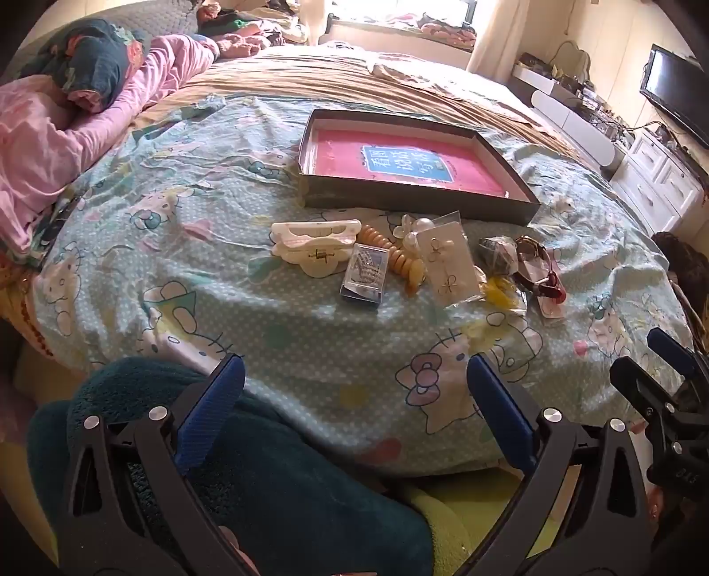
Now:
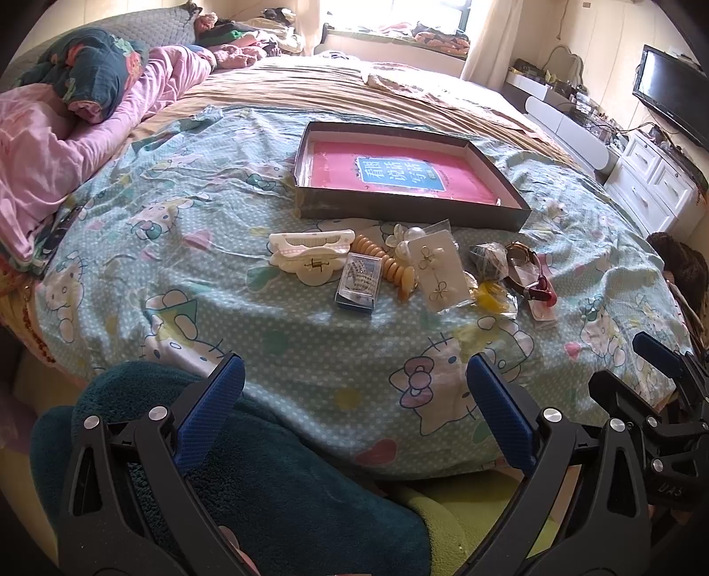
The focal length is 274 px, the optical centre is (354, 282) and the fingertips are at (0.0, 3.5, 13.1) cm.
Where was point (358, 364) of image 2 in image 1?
[364, 360]
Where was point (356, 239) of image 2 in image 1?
[362, 230]
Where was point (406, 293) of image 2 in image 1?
[413, 286]
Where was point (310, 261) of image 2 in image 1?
[315, 251]
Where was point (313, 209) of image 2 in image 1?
[317, 198]
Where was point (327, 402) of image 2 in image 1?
[331, 399]
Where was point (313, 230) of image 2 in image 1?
[317, 220]
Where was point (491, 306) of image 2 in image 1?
[500, 301]
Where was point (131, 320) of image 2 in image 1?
[128, 312]
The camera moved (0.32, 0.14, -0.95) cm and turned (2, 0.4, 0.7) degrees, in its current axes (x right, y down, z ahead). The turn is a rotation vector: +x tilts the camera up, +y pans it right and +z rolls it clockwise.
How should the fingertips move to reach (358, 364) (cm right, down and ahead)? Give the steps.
In image 1: (364, 360)
Lens distortion: small
Without the rotation = (364, 360) rotated by (-2, -0.4, -0.7) degrees = (363, 370)
Parallax in y = 370 − 364 = 6 px, too small to triangulate
Estimated depth ≈ 20.1 cm
Right of the camera ≈ 0.3 cm
Down from the camera ≈ 6.2 cm
Offset = (right, down, depth) − fingertips = (0.3, 6.2, 20.1) − (0.0, 3.5, 13.1) = (0.3, 2.7, 7.0) cm
Would the fingertips close on that exact spot? no
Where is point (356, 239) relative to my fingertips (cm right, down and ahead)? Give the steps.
In image 1: (362, 230)
Lens distortion: small
Without the rotation = (362, 230) rotated by (-2, -0.4, -0.7) degrees = (359, 240)
Parallax in x = 359 − 356 = 3 px, too small to triangulate
Estimated depth ≈ 25.5 cm
Right of the camera = (x − centre x) × depth / focal length = (356 − 354) × 25.5 / 274 = 0.2 cm
Down from the camera = (y − centre y) × depth / focal length = (239 − 282) × 25.5 / 274 = -4.0 cm
Offset = (right, down, depth) − fingertips = (0.2, -4.0, 25.5) − (0.0, 3.5, 13.1) = (0.2, -7.5, 12.4) cm
Would the fingertips close on that exact spot? no
